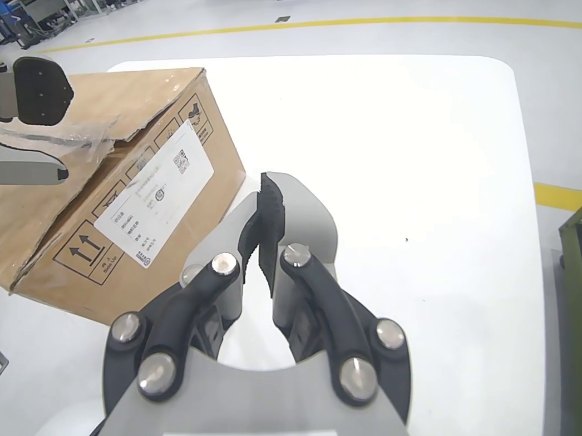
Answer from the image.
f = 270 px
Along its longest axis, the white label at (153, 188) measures 12.3cm.
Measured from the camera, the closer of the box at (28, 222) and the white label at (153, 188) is the box.
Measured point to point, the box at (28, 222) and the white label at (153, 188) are 9.0cm apart.
